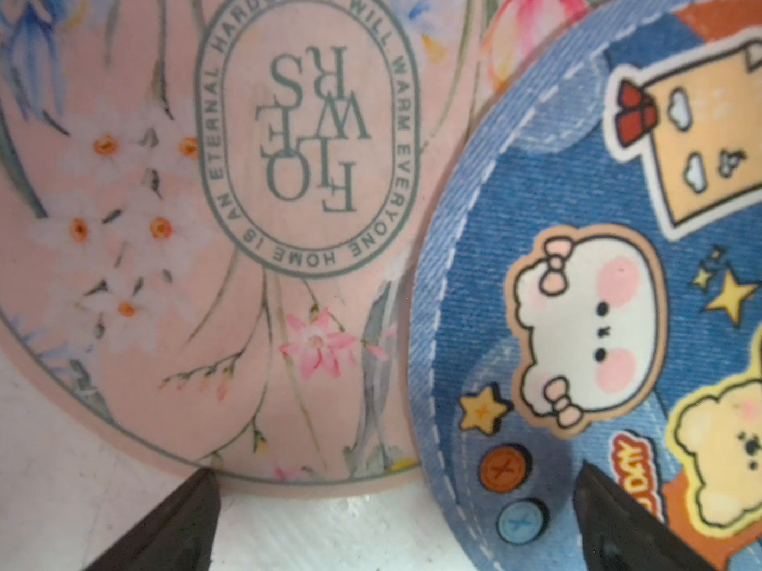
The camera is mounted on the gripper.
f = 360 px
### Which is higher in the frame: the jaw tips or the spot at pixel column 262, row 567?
the jaw tips

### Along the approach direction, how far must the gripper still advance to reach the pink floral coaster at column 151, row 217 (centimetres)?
2.3

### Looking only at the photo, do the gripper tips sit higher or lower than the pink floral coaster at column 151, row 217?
lower

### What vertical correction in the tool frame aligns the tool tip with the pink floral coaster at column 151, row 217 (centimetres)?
up: 6.2

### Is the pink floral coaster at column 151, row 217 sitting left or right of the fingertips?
left

